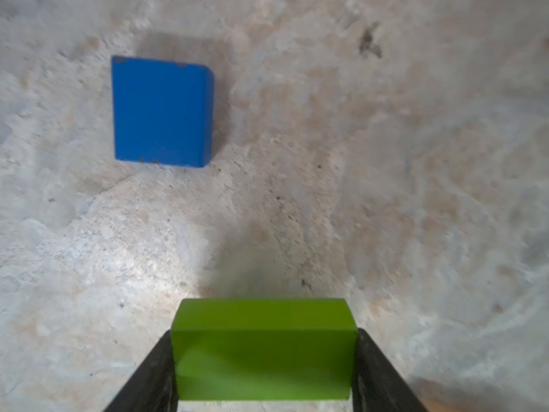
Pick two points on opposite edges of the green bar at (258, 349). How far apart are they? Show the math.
Actual span: about 5.7 cm
Edges: (173, 349), (354, 349)
Span in the image = 354 - 173 = 181 px
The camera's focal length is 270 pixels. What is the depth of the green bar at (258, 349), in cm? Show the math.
Distance = focal length * actual span / span in the image = 270 * 5.7 / 181 = 8.5 cm
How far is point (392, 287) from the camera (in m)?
0.12
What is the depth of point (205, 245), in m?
0.11
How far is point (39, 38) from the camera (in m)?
0.09
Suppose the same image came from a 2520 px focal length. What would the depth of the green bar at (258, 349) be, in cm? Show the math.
Distance = focal length * actual span / span in the image = 2520 * 5.7 / 181 = 79.4 cm
